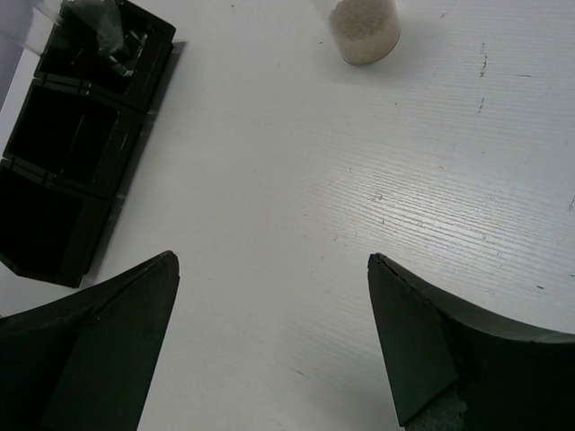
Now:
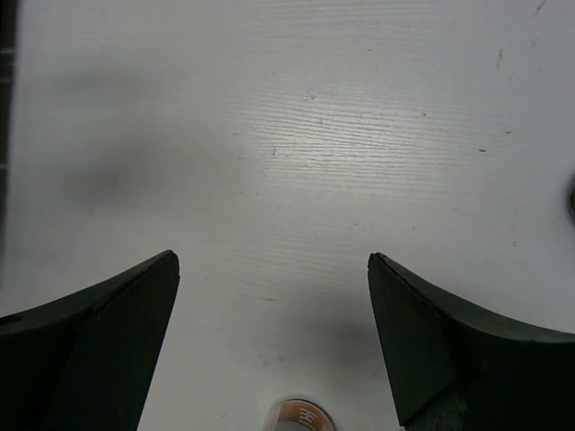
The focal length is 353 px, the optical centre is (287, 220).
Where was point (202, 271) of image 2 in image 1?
[249, 328]
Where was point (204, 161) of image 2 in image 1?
[274, 232]
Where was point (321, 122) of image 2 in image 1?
[383, 222]
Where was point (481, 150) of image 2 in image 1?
[538, 286]
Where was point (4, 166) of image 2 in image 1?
[125, 198]
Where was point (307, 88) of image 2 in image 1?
[377, 189]
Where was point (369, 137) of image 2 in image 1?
[425, 247]
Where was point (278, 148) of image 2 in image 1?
[339, 236]
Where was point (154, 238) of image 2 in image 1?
[217, 287]
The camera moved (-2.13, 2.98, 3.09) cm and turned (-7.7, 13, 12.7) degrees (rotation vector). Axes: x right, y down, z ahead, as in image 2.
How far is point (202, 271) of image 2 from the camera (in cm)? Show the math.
In image 1: (249, 328)
Lens distortion: small
With the camera's turn undone = (249, 328) rotated by (7.7, -13, -12.7) degrees = (188, 296)
Parallax in y = 296 - 271 = 25 px
Pixels from centre = 296 - 220 = 76 px
Depth = (focal length * move down - pixels from centre * move ahead) / parallax = (353 * 2.98 - 76 * 3.09) / 25 = (1051.94 - 234.84) / 25 = 817.1 / 25 = 32.7 cm
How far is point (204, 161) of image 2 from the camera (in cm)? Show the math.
In image 1: (274, 232)
Lens distortion: small
With the camera's turn undone = (274, 232) rotated by (7.7, -13, -12.7) degrees = (190, 196)
Parallax in y = 196 - 161 = 35 px
Pixels from centre = 196 - 220 = -24 px
Depth = (focal length * move down - pixels from centre * move ahead) / parallax = (353 * 2.98 - (-24) * 3.09) / 35 = (1051.94 - (-74.16)) / 35 = 1126.1 / 35 = 32.2 cm
